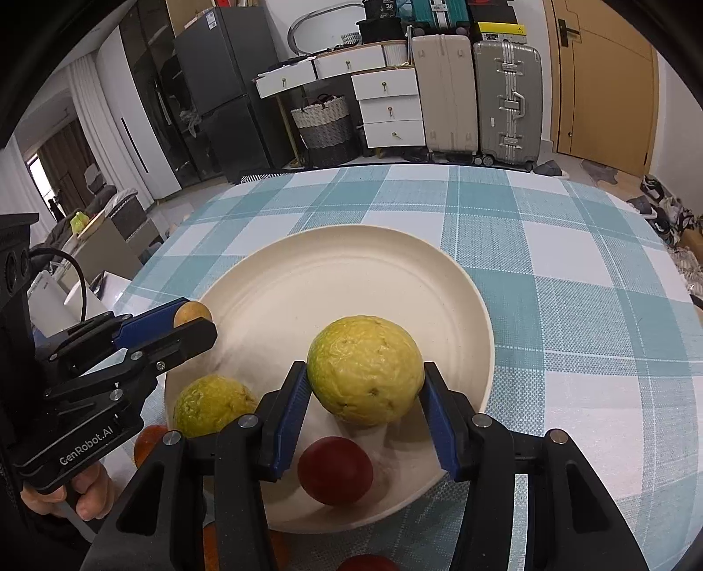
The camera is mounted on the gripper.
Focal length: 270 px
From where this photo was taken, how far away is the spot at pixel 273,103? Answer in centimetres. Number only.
150.4
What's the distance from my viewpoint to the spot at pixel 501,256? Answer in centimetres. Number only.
18.4
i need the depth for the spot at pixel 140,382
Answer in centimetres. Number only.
8.8
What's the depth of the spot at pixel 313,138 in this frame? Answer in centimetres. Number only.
150.6
